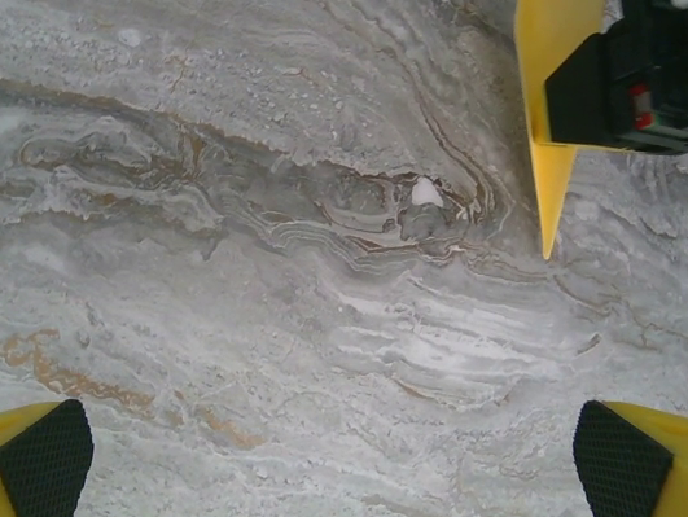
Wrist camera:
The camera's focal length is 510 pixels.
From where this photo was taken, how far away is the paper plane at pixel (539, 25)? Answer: ~295mm
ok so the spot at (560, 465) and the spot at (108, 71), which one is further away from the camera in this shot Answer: the spot at (560, 465)
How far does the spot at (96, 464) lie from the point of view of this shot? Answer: ~207mm
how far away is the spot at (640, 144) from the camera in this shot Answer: ~264mm
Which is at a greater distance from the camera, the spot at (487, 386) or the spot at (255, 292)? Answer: the spot at (487, 386)
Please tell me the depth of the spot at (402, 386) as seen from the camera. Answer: ~272mm
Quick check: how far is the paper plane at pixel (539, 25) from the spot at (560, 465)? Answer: ~260mm
